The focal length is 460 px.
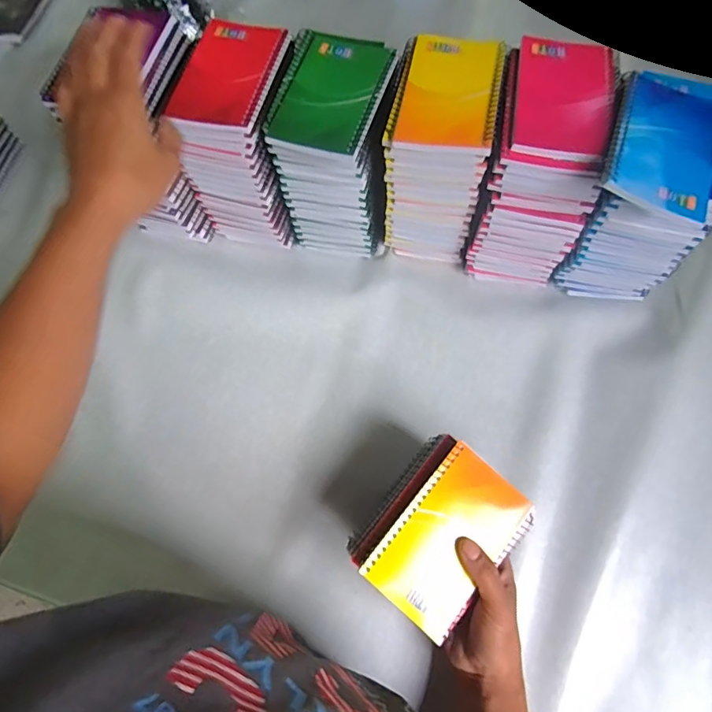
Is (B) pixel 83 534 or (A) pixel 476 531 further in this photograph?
(B) pixel 83 534

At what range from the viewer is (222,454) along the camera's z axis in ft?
1.55

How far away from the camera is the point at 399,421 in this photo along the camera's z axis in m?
0.48

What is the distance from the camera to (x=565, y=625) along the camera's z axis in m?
0.40

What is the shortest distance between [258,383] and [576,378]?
336mm

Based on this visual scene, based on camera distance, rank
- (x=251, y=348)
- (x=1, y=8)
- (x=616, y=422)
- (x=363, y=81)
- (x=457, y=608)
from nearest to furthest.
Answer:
(x=457, y=608) → (x=363, y=81) → (x=616, y=422) → (x=251, y=348) → (x=1, y=8)

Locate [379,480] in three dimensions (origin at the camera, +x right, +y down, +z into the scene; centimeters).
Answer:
(2.3, 12.3, 45.7)

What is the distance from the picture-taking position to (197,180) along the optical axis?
0.49m

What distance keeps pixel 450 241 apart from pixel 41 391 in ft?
1.30

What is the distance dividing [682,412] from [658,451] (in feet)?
0.16

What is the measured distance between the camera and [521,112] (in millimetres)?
385

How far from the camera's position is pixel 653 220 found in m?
0.40

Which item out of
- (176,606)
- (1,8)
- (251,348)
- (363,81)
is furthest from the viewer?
(1,8)

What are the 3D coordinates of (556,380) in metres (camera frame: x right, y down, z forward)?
(0.207, 0.026, 0.476)

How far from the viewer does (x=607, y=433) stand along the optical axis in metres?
0.46

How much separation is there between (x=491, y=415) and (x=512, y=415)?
0.02 m

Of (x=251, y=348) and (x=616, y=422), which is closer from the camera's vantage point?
(x=616, y=422)

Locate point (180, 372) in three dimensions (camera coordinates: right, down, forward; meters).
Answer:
(-0.193, 0.019, 0.508)

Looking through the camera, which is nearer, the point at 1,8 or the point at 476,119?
the point at 476,119

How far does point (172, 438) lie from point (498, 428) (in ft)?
1.10

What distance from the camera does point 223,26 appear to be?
44.6 centimetres

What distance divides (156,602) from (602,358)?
45.4cm

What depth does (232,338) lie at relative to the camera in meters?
0.53
